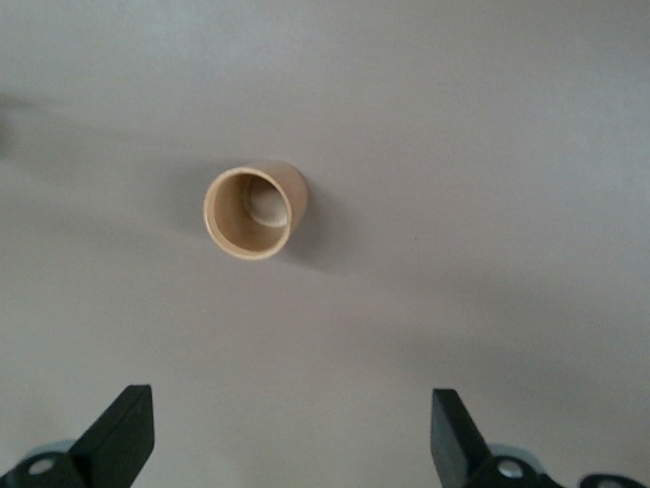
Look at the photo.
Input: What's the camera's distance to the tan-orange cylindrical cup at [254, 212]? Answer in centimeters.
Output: The camera sees the tan-orange cylindrical cup at [254, 212] at a depth of 52.2 cm.
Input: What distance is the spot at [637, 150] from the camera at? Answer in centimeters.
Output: The distance between the camera and the spot at [637, 150] comes out to 49.5 cm.
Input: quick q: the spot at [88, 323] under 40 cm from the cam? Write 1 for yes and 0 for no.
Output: 0
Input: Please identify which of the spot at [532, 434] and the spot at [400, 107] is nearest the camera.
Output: Out of the spot at [532, 434] and the spot at [400, 107], closest to the camera is the spot at [400, 107].
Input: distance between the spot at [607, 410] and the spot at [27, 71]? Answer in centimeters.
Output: Between the spot at [607, 410] and the spot at [27, 71], the distance is 78.2 cm.
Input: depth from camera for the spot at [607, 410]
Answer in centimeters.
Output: In this image, the depth of the spot at [607, 410] is roughly 57.0 cm.
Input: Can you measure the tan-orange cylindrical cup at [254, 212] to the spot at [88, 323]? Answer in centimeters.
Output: distance from the tan-orange cylindrical cup at [254, 212] to the spot at [88, 323] is roughly 26.5 cm
